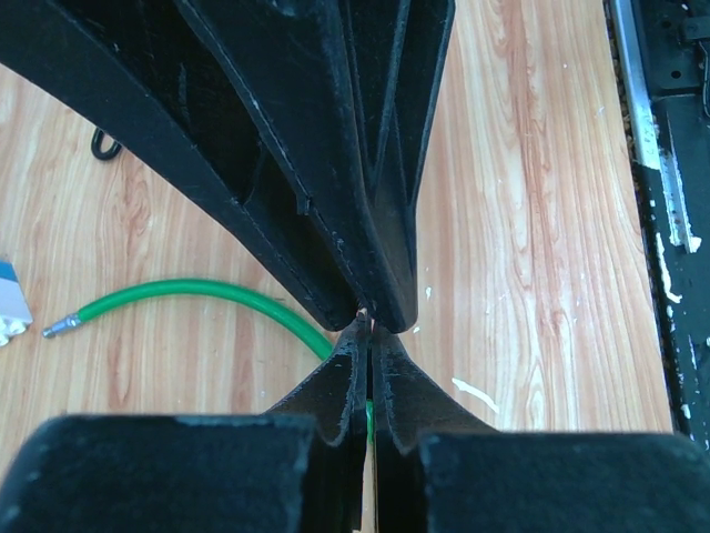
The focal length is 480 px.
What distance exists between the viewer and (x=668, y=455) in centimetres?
3.2

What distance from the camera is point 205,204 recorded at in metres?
0.089

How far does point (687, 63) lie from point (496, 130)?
0.439 ft

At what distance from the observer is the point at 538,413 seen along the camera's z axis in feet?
0.930

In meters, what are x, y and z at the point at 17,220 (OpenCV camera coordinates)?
(-0.280, -0.038, 0.408)

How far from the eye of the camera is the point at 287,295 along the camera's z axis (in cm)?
33.8

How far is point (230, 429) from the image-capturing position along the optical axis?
0.113 ft

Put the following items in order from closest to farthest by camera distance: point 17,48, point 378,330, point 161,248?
point 17,48 → point 378,330 → point 161,248

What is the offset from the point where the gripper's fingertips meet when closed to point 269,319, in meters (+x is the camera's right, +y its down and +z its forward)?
(-0.065, 0.018, 0.188)

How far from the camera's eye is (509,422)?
28.6 centimetres

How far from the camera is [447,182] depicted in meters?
0.334

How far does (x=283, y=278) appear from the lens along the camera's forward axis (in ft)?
0.344

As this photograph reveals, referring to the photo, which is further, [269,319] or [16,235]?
[16,235]

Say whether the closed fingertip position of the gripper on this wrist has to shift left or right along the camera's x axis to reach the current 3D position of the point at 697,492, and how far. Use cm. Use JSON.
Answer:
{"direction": "right", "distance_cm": 1.8}

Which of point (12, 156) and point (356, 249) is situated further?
point (12, 156)

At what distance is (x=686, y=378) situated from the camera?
27.1cm

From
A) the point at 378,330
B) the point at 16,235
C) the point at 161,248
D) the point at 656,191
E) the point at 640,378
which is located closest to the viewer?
the point at 378,330

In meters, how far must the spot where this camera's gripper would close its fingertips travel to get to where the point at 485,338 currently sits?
0.173

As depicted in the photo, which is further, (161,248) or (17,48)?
(161,248)

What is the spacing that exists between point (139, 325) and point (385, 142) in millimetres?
320

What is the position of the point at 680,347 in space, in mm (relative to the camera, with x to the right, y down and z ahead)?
(195, 48, 276)

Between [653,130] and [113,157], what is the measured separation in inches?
16.14

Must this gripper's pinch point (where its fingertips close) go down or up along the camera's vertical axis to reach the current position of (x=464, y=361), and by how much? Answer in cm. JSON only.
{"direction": "down", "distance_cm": 4.1}

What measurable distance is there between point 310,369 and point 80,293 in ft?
0.639

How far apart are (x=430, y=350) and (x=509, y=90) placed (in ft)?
0.641

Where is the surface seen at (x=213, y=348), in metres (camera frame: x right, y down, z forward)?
(-0.099, 0.057, 0.340)

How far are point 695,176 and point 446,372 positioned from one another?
0.206 meters
